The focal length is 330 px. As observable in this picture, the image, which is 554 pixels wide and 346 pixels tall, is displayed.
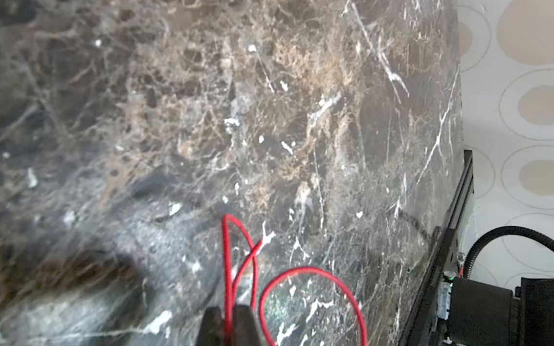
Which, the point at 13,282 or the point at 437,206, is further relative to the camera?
the point at 437,206

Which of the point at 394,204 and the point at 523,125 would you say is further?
the point at 523,125

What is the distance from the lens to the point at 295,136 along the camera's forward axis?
0.546ft

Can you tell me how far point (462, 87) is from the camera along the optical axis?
0.601m

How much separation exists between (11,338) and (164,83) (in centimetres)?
7.4

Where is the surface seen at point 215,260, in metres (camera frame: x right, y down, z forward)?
(-0.024, 0.030, 0.126)

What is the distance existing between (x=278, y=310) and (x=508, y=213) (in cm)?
63.4

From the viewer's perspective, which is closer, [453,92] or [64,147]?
[64,147]

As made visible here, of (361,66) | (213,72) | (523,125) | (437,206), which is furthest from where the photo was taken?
(523,125)

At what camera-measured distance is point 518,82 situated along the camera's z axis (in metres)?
0.562

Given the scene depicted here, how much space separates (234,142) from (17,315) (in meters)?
0.084

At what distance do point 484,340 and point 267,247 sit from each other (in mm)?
310

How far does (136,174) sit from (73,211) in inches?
0.79

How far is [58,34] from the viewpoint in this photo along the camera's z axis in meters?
0.073

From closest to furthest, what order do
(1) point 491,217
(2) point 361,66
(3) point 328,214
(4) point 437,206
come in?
1. (3) point 328,214
2. (2) point 361,66
3. (4) point 437,206
4. (1) point 491,217

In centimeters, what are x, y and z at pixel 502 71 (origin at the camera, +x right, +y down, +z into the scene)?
(34.9, -15.3, 56.4)

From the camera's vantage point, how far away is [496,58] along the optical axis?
0.561 metres

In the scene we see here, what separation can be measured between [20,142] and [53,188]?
0.043 feet

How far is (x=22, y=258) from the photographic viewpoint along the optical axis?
72 mm

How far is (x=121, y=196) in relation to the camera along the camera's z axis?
9.1 centimetres

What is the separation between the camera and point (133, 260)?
96 millimetres

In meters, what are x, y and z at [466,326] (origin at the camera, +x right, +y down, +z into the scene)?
(0.181, 0.138, 0.371)

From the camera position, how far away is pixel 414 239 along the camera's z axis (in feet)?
1.157
